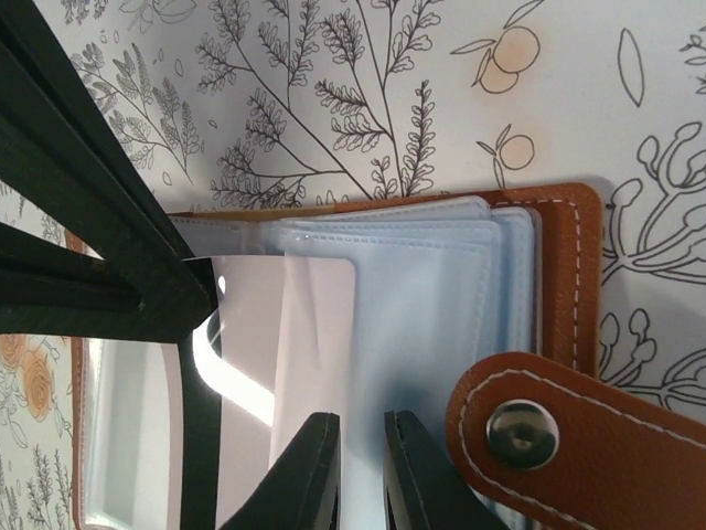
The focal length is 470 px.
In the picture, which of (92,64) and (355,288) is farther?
(92,64)

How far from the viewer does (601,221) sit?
8.1 centimetres

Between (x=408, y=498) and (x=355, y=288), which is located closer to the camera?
(x=408, y=498)

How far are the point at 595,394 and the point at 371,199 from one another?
0.066 m

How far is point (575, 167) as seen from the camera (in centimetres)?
8.6

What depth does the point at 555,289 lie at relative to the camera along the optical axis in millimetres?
82

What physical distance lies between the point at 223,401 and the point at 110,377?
0.066m

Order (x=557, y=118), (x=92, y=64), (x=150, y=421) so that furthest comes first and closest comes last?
(x=92, y=64) → (x=150, y=421) → (x=557, y=118)

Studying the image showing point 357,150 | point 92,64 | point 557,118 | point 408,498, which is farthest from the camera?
point 92,64

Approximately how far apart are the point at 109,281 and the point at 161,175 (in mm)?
61

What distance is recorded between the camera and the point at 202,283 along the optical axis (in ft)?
0.382

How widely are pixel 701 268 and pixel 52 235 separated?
0.230 metres

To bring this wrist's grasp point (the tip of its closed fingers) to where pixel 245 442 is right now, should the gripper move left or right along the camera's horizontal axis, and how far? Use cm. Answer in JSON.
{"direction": "left", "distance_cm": 3.1}

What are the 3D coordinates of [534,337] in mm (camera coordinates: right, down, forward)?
(32, 13, 84)

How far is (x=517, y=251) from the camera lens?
8.5cm

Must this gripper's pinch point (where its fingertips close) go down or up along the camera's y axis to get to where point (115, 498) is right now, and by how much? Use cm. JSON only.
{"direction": "down", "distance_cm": 4.7}

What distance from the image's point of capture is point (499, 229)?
86 millimetres

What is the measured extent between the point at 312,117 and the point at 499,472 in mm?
94

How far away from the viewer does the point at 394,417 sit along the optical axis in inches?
3.47

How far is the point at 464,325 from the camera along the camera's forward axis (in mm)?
90

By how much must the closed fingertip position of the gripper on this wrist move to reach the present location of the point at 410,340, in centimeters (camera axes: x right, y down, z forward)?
(0.9, -1.9, 0.1)

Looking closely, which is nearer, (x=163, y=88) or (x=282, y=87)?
(x=282, y=87)

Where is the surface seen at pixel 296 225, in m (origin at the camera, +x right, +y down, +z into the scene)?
(-0.014, -0.010, 0.117)

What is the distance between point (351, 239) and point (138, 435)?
0.352ft

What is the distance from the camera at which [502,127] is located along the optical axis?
0.308 feet

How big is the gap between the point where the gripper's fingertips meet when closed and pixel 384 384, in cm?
1.1

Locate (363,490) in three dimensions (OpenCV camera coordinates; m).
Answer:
(0.002, 0.049, 0.101)
